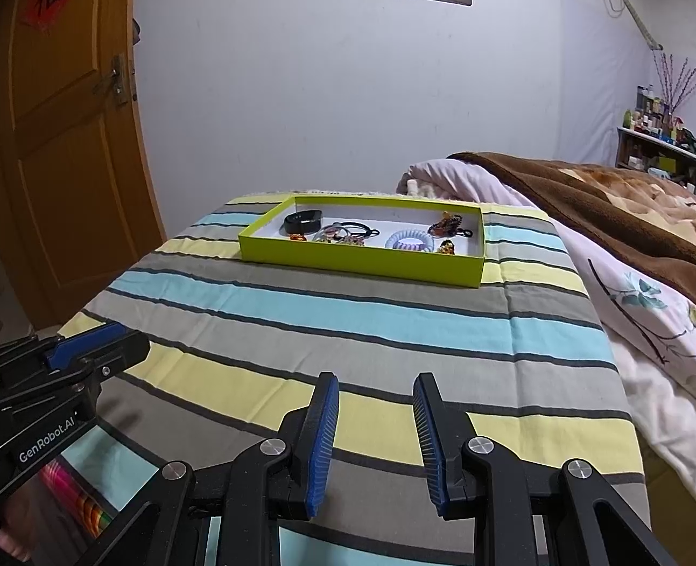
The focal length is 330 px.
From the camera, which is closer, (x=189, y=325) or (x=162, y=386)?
(x=162, y=386)

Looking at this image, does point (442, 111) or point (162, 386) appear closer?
point (162, 386)

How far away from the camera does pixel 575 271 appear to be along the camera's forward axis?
323 millimetres

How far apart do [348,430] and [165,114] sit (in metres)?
1.45

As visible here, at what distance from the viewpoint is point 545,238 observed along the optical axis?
1.287ft

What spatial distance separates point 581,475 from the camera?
0.05 metres

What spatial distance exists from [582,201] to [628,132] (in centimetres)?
187.0

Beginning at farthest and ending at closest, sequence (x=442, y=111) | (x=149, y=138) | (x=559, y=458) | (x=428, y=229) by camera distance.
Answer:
(x=442, y=111) > (x=149, y=138) > (x=428, y=229) > (x=559, y=458)

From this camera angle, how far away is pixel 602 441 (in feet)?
0.49

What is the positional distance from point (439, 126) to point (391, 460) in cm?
152.7

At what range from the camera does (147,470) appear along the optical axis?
16.1 cm

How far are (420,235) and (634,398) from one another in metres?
0.36

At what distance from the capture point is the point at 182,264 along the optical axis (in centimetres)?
40.2

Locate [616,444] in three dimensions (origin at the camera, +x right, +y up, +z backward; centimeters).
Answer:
(17.4, -10.4, -14.3)

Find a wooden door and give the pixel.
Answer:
(69, 154)

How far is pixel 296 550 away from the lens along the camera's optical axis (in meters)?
0.12

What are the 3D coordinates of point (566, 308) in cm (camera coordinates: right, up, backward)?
(20.5, -2.2, -26.3)

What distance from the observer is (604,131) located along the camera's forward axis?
1.52 metres
